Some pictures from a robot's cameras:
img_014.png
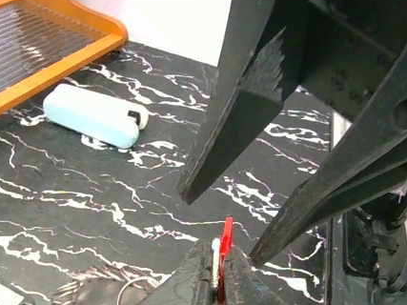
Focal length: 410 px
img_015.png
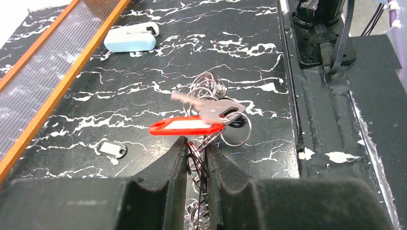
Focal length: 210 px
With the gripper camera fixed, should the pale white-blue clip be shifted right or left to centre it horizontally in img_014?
right
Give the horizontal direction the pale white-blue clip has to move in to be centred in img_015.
right
